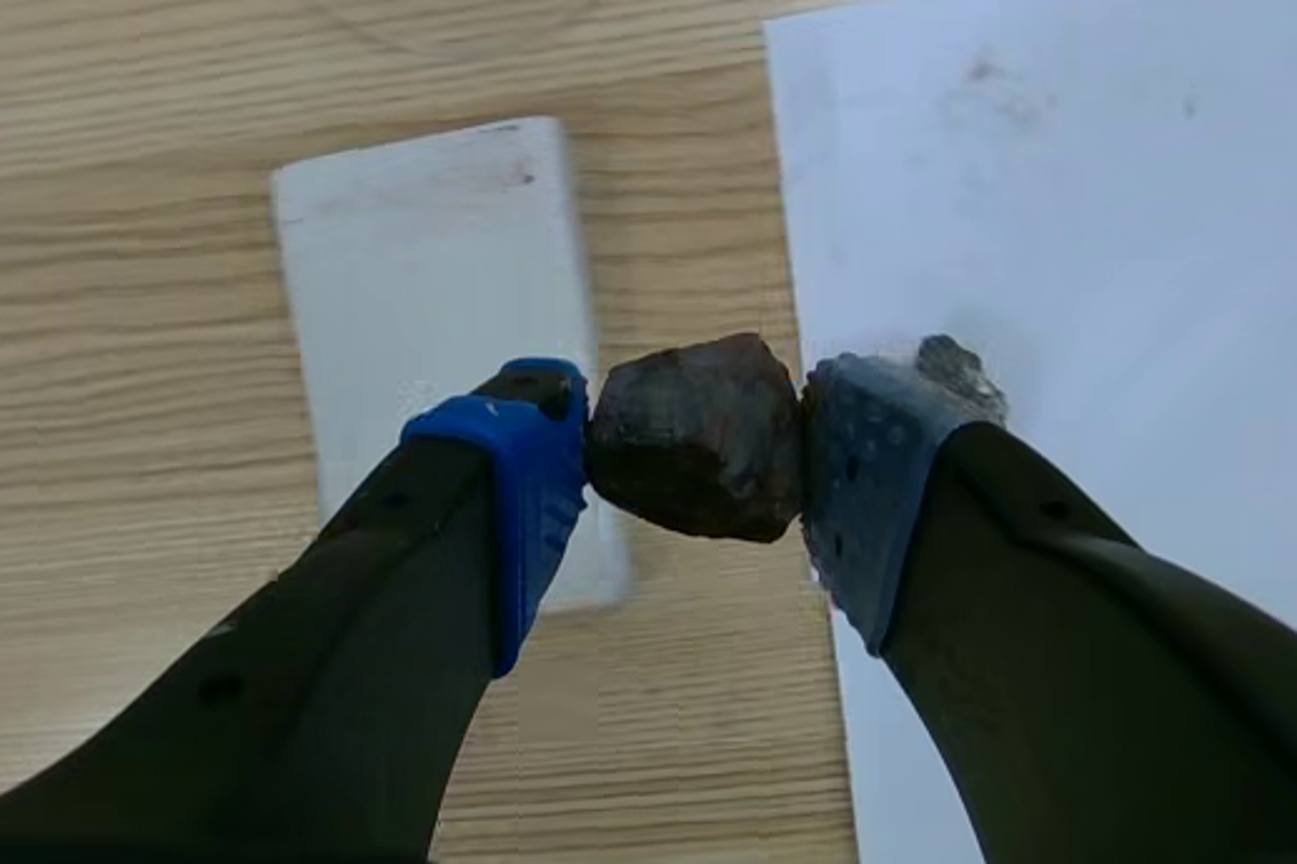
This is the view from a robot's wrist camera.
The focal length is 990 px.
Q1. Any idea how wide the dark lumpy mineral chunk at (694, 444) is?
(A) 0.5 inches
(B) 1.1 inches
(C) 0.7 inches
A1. B

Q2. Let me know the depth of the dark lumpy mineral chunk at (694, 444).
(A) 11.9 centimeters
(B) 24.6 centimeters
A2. A

